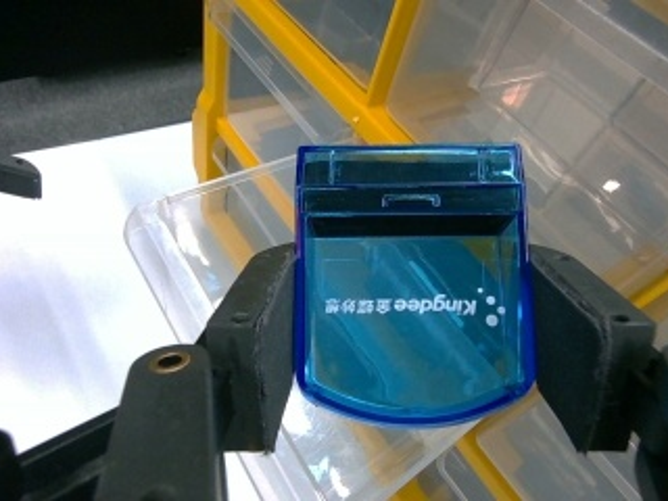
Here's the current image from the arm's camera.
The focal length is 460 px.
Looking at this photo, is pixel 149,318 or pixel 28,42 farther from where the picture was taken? Pixel 28,42.
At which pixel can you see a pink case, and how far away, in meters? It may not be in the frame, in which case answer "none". none
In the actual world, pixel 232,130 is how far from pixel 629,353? 0.278 m.
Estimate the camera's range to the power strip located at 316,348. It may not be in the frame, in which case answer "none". none
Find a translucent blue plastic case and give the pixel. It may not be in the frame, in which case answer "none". 410,303
